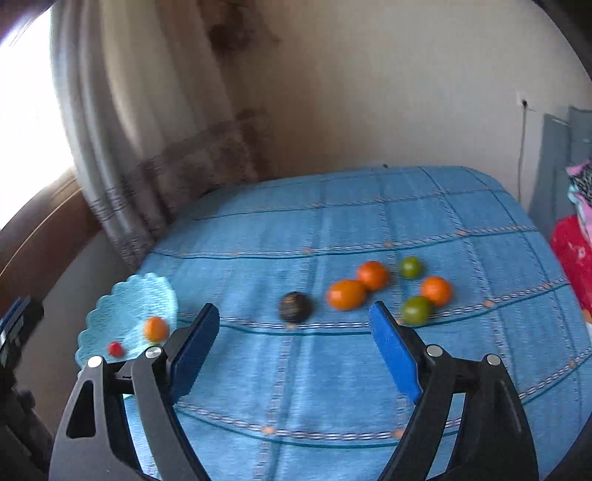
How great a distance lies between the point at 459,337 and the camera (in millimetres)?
184

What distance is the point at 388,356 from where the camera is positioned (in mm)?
84

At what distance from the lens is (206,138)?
0.64 m

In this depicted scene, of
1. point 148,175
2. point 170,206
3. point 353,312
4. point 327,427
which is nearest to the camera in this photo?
point 327,427

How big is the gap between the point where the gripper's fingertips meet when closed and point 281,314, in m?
0.14

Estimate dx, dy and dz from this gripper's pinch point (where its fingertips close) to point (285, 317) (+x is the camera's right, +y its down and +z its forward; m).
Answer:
(-0.012, 0.049, 0.128)

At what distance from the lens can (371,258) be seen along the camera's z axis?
309mm

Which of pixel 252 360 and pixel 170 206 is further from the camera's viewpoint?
pixel 170 206

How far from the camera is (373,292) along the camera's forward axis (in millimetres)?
267

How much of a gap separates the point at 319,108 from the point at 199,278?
986mm

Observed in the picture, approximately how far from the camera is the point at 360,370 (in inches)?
7.84

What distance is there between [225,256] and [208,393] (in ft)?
0.76

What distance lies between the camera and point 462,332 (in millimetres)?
187

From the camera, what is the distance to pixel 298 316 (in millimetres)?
255

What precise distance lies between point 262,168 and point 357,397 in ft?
3.77

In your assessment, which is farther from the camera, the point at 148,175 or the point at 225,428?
the point at 148,175

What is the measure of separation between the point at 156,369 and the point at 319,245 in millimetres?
311

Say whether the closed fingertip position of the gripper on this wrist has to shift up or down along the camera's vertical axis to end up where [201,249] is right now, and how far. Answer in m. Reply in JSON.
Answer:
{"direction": "up", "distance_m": 0.026}

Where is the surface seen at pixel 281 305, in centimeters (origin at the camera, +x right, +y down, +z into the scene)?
(-1.5, 7.2, 26.4)

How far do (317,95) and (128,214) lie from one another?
96.9cm

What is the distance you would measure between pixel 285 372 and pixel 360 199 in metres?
0.34

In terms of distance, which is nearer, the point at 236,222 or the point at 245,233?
the point at 245,233

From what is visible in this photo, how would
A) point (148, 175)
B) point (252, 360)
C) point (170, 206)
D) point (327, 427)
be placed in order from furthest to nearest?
point (170, 206) → point (148, 175) → point (252, 360) → point (327, 427)

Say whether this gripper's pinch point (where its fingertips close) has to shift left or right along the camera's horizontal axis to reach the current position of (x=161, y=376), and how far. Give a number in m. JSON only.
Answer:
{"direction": "left", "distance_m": 0.048}

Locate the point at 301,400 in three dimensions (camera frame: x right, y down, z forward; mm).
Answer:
(7, 156, 189)

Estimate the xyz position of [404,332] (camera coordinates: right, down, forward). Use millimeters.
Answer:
(46, 36, 81)

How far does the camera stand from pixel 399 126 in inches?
36.58
